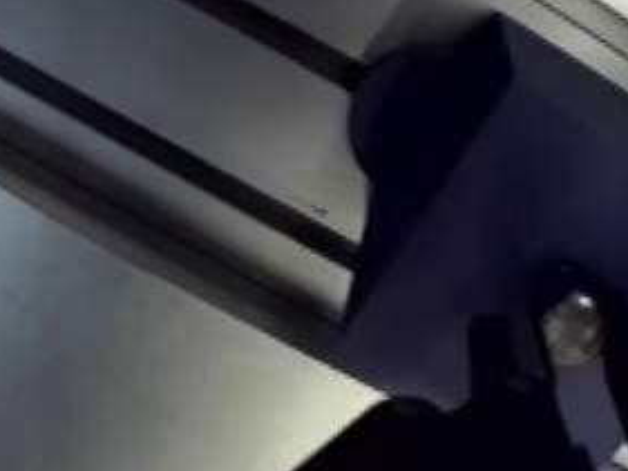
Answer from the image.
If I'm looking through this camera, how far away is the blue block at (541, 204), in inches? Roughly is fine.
7 in.
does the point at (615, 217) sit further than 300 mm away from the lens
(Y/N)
N.
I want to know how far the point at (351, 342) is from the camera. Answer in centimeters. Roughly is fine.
20 cm.
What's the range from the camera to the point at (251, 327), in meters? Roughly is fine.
0.27 m.
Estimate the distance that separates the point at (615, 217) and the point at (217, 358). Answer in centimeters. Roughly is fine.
15 cm.
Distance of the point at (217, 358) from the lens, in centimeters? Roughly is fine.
27 cm.
